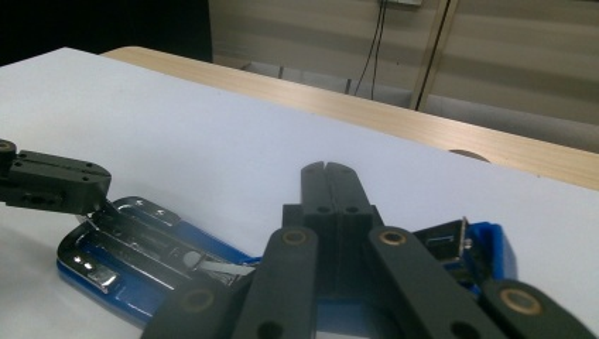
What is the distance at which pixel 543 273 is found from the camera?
0.571 feet

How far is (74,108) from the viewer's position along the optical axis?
309mm

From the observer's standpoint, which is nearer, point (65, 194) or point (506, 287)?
point (506, 287)

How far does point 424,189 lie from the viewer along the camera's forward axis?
22.6cm

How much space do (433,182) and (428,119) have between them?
142 mm

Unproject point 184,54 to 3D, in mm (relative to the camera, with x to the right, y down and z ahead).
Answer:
(-407, -406, 1085)

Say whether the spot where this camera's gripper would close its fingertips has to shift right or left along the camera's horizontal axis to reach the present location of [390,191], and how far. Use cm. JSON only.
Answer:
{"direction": "right", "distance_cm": 5.8}

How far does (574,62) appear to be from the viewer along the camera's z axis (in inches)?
41.88

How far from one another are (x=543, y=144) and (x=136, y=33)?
0.99m

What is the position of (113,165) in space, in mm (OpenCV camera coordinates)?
(-146, -2, 240)

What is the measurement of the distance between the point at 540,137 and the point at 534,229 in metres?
1.24

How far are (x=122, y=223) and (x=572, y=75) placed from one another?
1.46 metres

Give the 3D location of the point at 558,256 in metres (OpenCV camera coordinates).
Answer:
(0.156, 0.053, 0.183)

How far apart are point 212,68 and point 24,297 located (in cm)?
35.8

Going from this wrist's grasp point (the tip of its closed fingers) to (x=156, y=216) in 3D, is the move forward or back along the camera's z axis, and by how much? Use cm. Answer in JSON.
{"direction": "forward", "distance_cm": 6.5}

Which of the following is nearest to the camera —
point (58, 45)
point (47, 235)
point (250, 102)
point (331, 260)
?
point (331, 260)

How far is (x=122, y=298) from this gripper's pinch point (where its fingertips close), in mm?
115

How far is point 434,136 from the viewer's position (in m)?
0.32

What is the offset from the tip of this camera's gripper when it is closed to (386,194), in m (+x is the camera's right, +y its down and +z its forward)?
(0.054, 0.012, 0.110)

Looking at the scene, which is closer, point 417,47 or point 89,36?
point 89,36

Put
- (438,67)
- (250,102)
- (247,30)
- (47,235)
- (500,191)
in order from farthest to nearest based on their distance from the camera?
(247,30)
(438,67)
(250,102)
(500,191)
(47,235)

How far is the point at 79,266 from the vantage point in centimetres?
15.5

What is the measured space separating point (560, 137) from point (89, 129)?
4.816ft

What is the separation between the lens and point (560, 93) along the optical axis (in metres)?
1.13

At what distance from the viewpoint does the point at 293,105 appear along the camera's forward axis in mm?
368

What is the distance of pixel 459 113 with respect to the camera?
1287 millimetres

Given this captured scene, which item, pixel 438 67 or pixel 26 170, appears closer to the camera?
pixel 26 170
